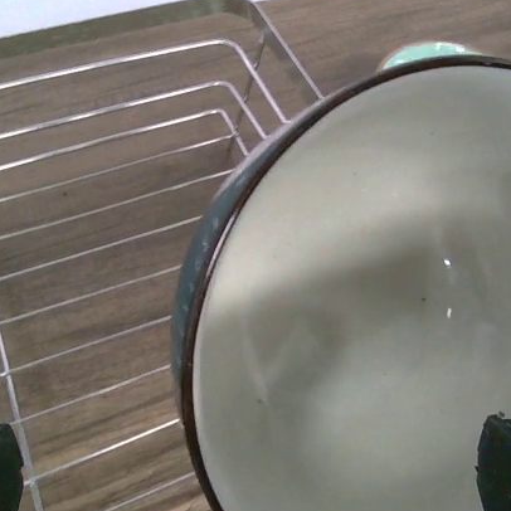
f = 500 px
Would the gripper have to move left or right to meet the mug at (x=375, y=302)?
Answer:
With respect to the fingers, the mug at (x=375, y=302) is located on the right.
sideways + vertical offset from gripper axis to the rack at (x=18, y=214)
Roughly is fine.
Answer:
To center the rack at (x=18, y=214) on the tool axis, the gripper moves 0.17 m left and 0.04 m down.
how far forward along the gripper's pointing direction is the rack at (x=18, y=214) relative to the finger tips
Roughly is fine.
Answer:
The forward offset of the rack at (x=18, y=214) from the gripper's fingertips along the approach axis is 0.27 m.
